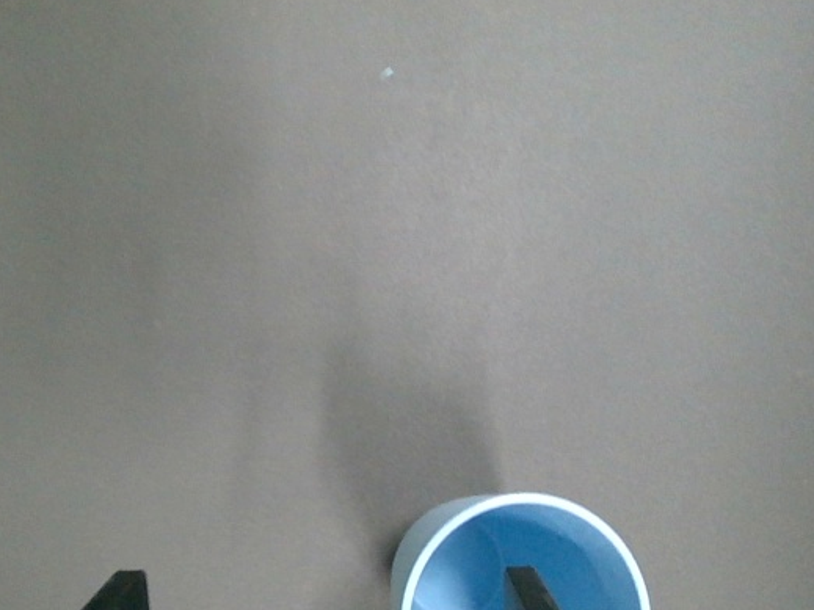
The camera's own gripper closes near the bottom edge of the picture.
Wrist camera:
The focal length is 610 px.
the cup at (454, 555) along-axis distance ahead of gripper	12.1 cm
the cup at (454, 555) side relative to gripper (left/right)	right
